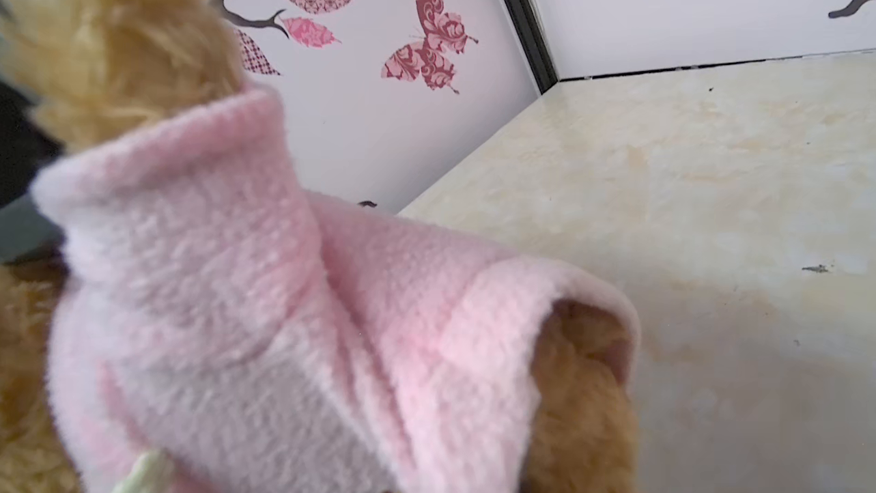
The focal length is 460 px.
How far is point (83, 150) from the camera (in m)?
0.060
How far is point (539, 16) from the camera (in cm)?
83.6
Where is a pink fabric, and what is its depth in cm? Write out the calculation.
Pixel: (288, 336)
Endpoints: (73, 275), (516, 492)
Size in pixels = √((516 − 73)² + (492 − 275)²) = 493 px
True size ≈ 6.7 cm
Depth = focal length × true size / size in pixels = 460 × 6.7 / 493 = 6.3 cm
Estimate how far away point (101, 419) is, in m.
0.072
